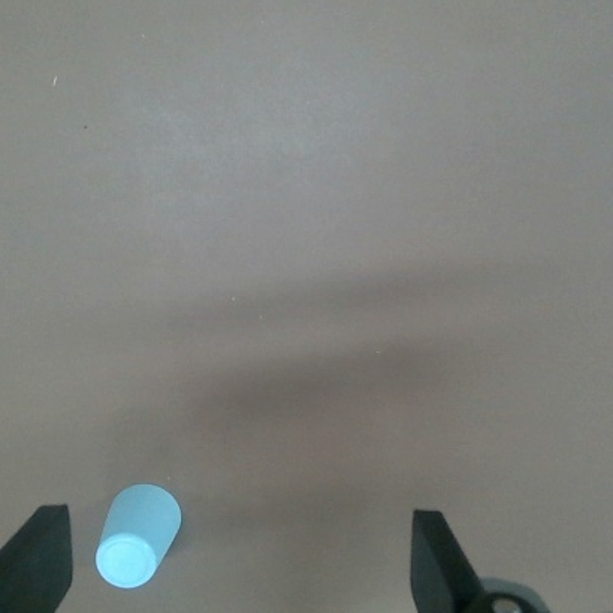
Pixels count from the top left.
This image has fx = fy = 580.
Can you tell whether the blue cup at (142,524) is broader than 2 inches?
yes
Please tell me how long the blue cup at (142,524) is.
close to 4.0 inches
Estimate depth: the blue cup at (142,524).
About 21.5 inches from the camera.
